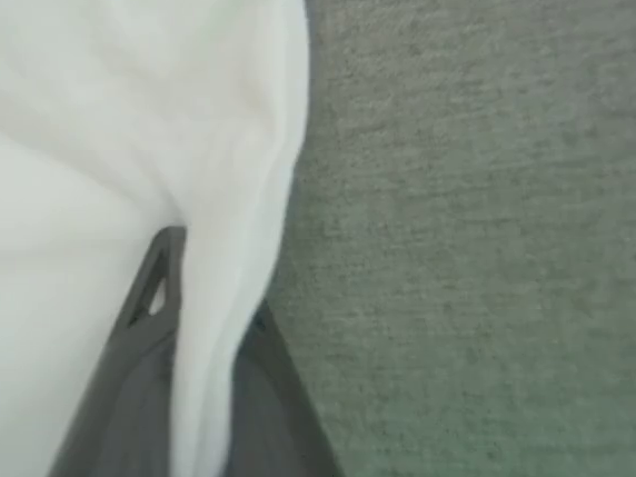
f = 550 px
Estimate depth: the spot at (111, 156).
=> 9.8 centimetres
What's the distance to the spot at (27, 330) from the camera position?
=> 9.8 centimetres
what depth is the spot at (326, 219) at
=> 10.1 centimetres
